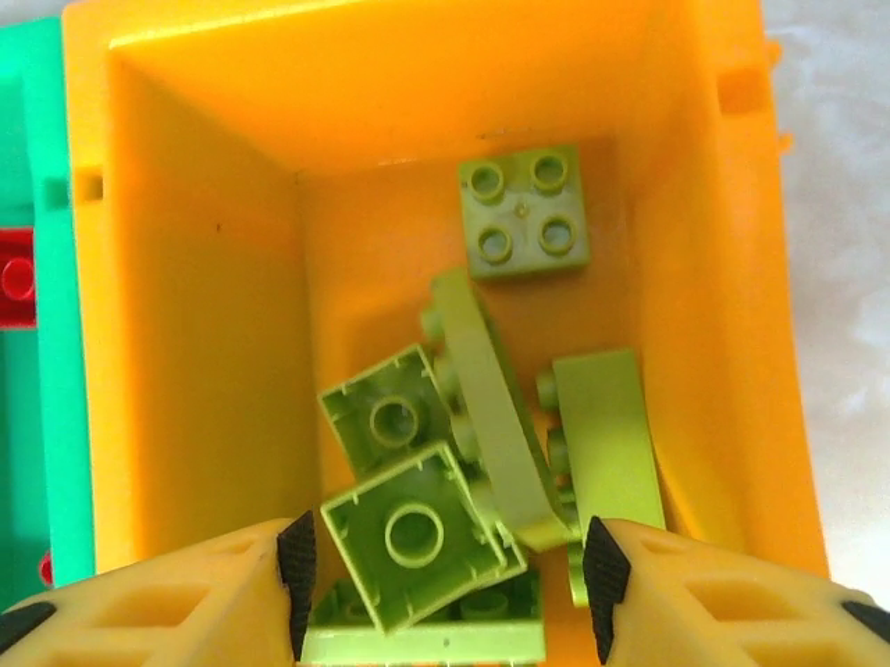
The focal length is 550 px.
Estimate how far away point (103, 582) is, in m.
0.068
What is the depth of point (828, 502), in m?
0.148
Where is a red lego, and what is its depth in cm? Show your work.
Position in the image: (17, 242)
Opposite edges: (18, 229), (18, 327)
Apparent size = 327 - 229 = 98 px
Physical size ≈ 3.1 cm
Distance = focal length * physical size / apparent size = 550 * 3.1 / 98 = 17.4 cm
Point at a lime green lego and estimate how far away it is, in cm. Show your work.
Position in the image: (520, 198)
Opposite edges: (516, 153), (531, 272)
Apparent size = sqrt((531 - 516)^2 + (272 - 153)^2) = 120 px
Physical size ≈ 3.1 cm
Distance = focal length * physical size / apparent size = 550 * 3.1 / 120 = 14.2 cm
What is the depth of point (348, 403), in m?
0.146
